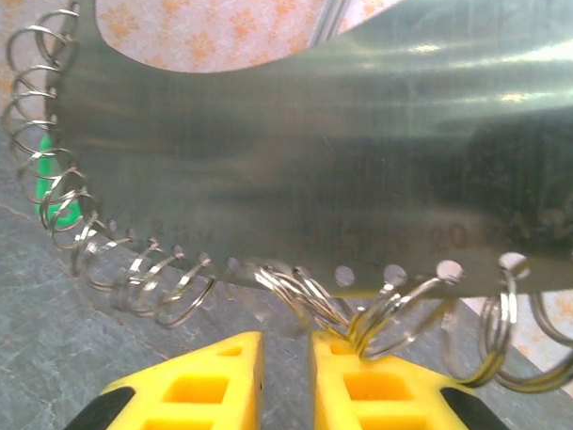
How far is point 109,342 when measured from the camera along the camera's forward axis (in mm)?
298

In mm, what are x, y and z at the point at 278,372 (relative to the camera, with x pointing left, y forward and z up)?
(7, 338, -144)

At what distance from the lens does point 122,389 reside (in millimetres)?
64

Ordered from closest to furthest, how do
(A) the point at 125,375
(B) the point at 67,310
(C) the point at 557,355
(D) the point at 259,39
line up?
1. (A) the point at 125,375
2. (B) the point at 67,310
3. (C) the point at 557,355
4. (D) the point at 259,39

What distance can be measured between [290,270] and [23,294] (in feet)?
1.000

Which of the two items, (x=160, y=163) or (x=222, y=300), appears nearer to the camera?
(x=160, y=163)

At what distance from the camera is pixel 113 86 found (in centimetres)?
10.9

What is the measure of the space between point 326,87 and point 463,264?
0.165 feet

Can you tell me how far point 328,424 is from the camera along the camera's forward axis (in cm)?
5.6

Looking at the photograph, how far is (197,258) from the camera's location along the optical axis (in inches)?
4.35

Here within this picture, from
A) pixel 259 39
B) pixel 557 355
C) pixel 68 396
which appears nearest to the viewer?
pixel 68 396

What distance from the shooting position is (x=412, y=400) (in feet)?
0.200

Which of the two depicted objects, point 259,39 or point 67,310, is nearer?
point 67,310

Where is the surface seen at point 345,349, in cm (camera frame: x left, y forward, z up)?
(-1.3, 8.0, -2.9)

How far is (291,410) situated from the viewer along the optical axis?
31.0 centimetres

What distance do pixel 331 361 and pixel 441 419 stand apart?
0.075 ft

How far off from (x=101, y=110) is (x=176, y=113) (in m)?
0.031

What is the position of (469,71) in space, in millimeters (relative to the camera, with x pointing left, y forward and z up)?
(-39, 76, 30)

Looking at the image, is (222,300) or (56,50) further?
(222,300)

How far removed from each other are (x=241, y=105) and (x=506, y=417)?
46.9 centimetres

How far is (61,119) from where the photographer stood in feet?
0.404

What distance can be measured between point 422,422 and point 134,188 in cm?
9.5

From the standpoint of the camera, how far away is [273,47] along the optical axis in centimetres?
76.0
